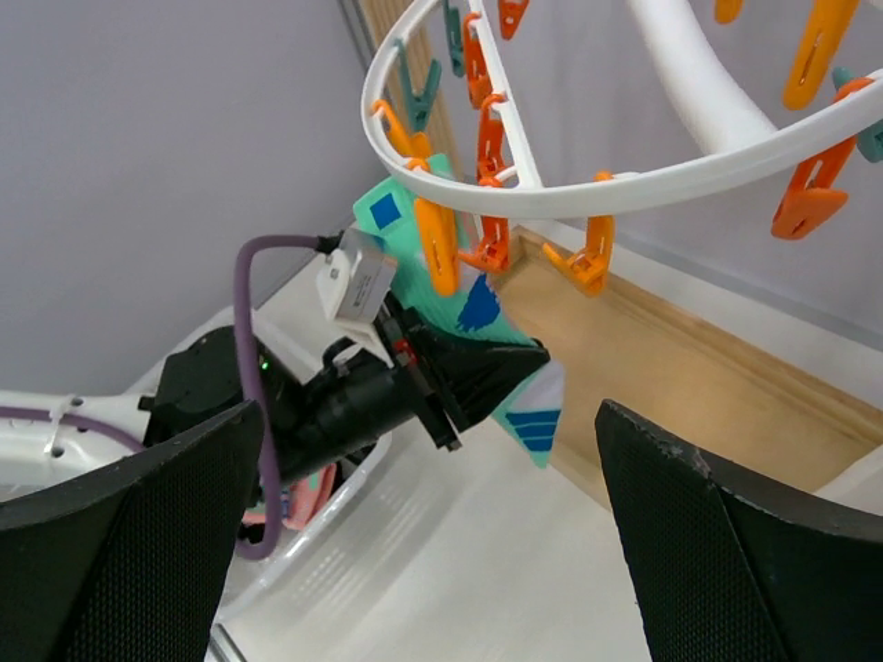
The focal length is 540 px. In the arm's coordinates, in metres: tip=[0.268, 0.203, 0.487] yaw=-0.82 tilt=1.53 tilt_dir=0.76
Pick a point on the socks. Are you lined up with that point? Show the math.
Socks: at (462, 301)
Where the gripper would land, going straight down: (541, 651)
Gap right in the image: about -0.009 m
Gap up in the image: about 0.153 m
Image right, in the arm's axes = (cos(yaw), sin(yaw)) = (cos(-0.82), sin(-0.82)) = (0.682, -0.731)
Image up, in the arm's axes = (-sin(yaw), cos(yaw)) = (0.731, 0.682)
Move = gap right * image right + gap up * image up = -0.009 * (0.682, -0.731) + 0.153 * (0.731, 0.682) = (0.106, 0.111) m
Target = tip + move = (0.268, 0.203) + (0.106, 0.111) = (0.374, 0.314) m
Length of the move = sqrt(0.106^2 + 0.111^2) = 0.153 m
Lined up (within 0.02 m)? 0.153 >= 0.02, so no
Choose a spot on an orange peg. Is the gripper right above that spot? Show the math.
Orange peg: at (436, 248)
Where the gripper would land, going straight down: (541, 651)
Gap right in the image: about -0.014 m
Gap up in the image: about 0.146 m
Image right, in the arm's axes = (cos(yaw), sin(yaw)) = (cos(-0.82), sin(-0.82)) = (0.682, -0.731)
Image up, in the arm's axes = (-sin(yaw), cos(yaw)) = (0.731, 0.682)
Move = gap right * image right + gap up * image up = -0.014 * (0.682, -0.731) + 0.146 * (0.731, 0.682) = (0.097, 0.110) m
Target = tip + move = (0.268, 0.203) + (0.097, 0.110) = (0.365, 0.313) m
Length of the move = sqrt(0.097^2 + 0.110^2) = 0.147 m
Lined up (within 0.02 m)? 0.147 >= 0.02, so no
